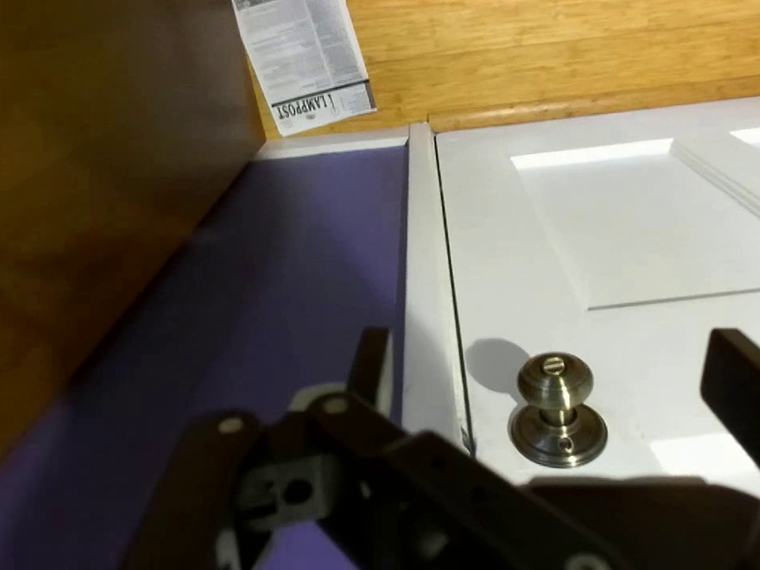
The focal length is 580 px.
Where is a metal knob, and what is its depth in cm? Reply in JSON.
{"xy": [556, 428], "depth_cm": 40.7}
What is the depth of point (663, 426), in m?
0.421
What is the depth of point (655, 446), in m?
0.407
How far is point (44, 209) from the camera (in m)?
0.510
